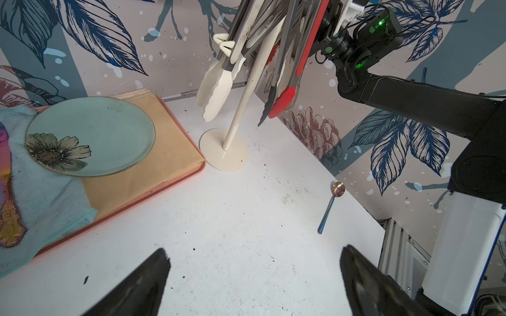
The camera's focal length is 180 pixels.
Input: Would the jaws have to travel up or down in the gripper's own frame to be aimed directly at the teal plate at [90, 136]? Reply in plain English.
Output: For pointing at the teal plate at [90, 136], the required vertical shift in the gripper's own frame is down.
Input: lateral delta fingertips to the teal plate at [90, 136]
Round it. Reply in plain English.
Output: In the left-right direction, the teal plate at [90, 136] is displaced from the claw by 13 inches to the left.
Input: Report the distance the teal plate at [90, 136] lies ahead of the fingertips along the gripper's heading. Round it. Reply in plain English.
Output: To be level with the teal plate at [90, 136], the gripper must still advance 11 inches.
